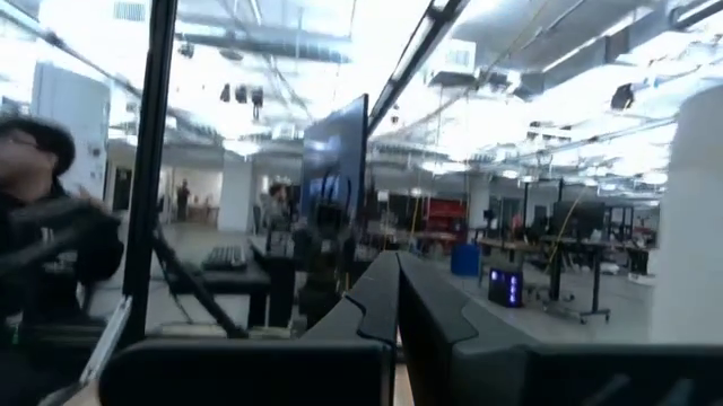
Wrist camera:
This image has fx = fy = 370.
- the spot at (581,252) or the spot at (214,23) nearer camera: the spot at (214,23)
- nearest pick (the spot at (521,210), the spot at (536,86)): the spot at (536,86)
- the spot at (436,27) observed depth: 3.23 meters
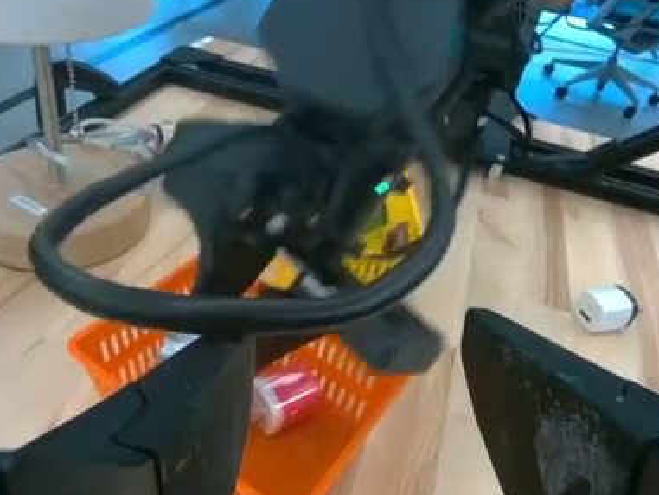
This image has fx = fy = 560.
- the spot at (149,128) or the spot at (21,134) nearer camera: the spot at (149,128)
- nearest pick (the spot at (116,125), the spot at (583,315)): the spot at (583,315)
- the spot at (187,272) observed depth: 0.35 meters
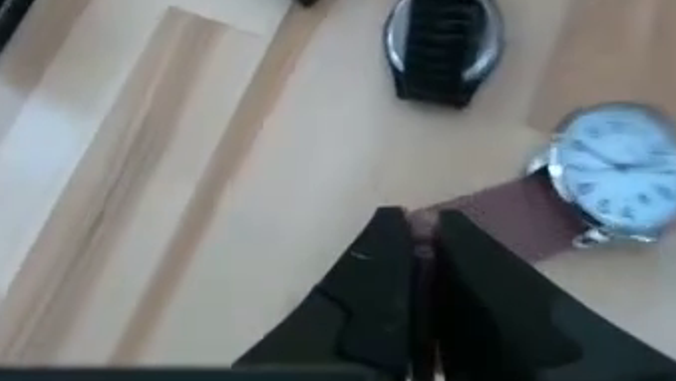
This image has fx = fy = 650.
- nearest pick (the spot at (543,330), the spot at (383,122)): the spot at (543,330)
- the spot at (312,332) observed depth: 0.07 meters
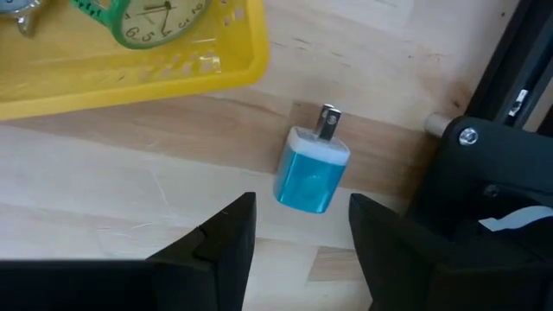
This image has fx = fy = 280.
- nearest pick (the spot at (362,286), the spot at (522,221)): the spot at (522,221)
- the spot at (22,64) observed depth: 0.12 meters
